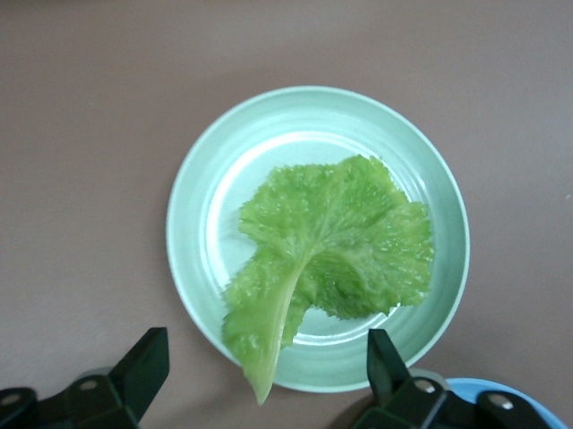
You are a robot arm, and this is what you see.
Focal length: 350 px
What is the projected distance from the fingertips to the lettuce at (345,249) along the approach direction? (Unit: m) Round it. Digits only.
0.07
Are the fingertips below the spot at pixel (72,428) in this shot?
nope
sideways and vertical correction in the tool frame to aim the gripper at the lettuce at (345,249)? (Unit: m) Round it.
0.05 right; 0.04 up
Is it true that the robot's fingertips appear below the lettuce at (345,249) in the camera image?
yep
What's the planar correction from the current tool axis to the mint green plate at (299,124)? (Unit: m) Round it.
0.02 right; 0.12 up
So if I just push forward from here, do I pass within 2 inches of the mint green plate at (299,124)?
nope
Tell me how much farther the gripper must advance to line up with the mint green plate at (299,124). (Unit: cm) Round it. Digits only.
10
